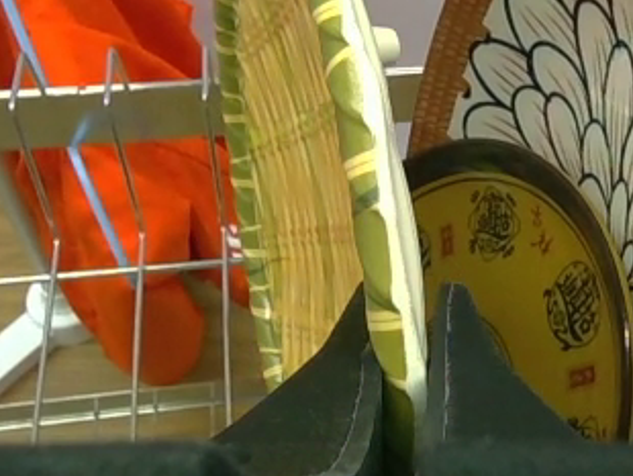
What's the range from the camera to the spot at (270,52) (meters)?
about 0.203 m

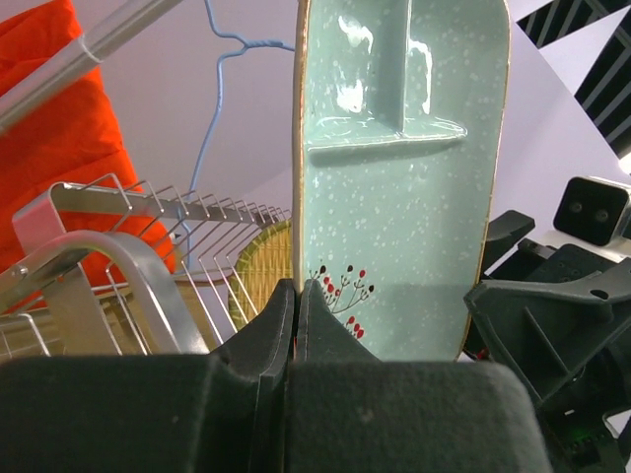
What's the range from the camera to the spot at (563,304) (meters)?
about 0.190 m

